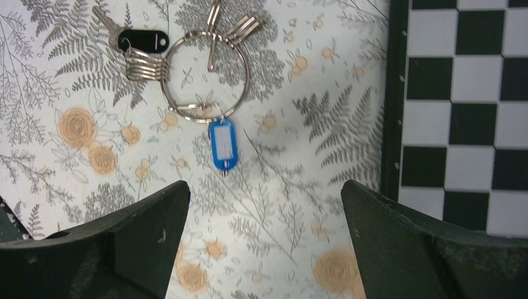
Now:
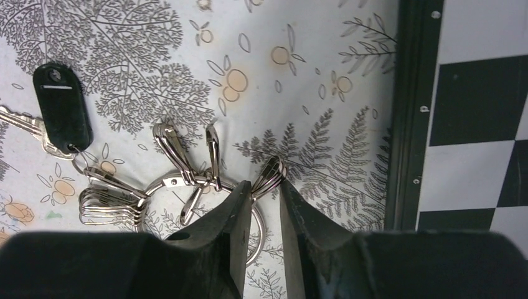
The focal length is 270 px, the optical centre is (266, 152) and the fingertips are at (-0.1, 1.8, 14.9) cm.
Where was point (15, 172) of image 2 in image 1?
[144, 104]
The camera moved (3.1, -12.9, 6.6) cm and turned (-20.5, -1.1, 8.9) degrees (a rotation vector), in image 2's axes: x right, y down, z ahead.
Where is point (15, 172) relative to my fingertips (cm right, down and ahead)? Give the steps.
In image 1: (144, 104)
Lens distortion: small
Without the rotation = (144, 104) rotated by (20.5, 1.1, -8.9) degrees = (121, 17)
Disparity in y = 17 - 172 = -155 px
Pixels from centre = 17 - 152 = -135 px
Depth = (focal length * move down - pixels from centre * move ahead) / disparity = (270 * (-12.9) - (-135) * 6.6) / (-155) = (-3483 - (-891)) / (-155) = -2592 / (-155) = 16.7 cm
Right of the camera ~ -15.7 cm
Down from the camera ~ 1.3 cm
From the fingertips = (right, down, depth) - fingertips = (-15.7, 1.3, 16.7) - (-0.1, 1.8, 14.9) = (-15.6, -0.5, 1.8) cm
Between the fingers? no
